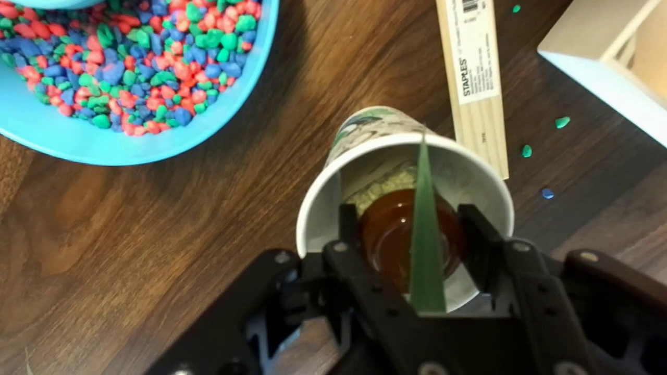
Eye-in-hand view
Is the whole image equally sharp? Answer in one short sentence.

No, parts of it look soft or blurry, such as the area inside the cup.

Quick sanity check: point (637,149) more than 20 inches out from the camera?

Nope.

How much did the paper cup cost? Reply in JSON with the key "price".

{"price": "can't tell from the photo"}

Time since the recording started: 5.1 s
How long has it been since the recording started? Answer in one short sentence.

It has been 5.1 s since the recording started.

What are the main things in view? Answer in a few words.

Colored pebbles, blue dish, paper cup, wooden ruler, black gripper

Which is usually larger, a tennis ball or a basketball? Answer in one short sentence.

A basketball is larger than a tennis ball.

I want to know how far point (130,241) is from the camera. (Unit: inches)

The z-distance from the camera to point (130,241) is 11.3 inches.

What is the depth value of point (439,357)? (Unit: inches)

In camera coordinates, point (439,357) has a depth of 2.8 inches.

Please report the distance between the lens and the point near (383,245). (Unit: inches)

In this image, the depth of the point near (383,245) is roughly 5.9 inches.

